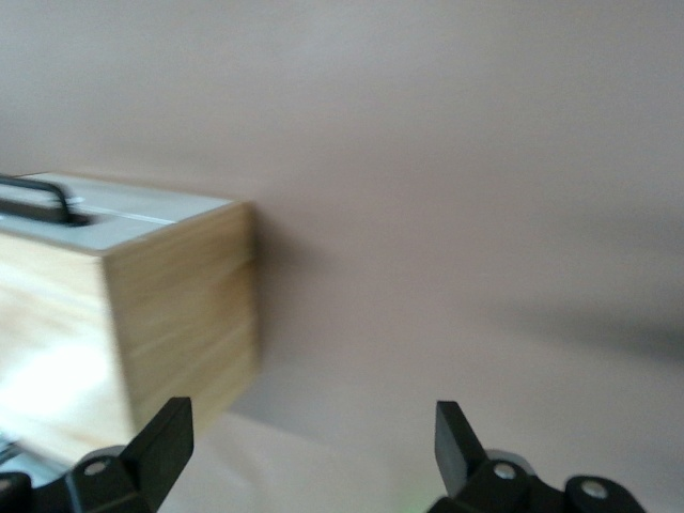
Would the gripper have to move left or right to meet the handle?
Hmm, left.
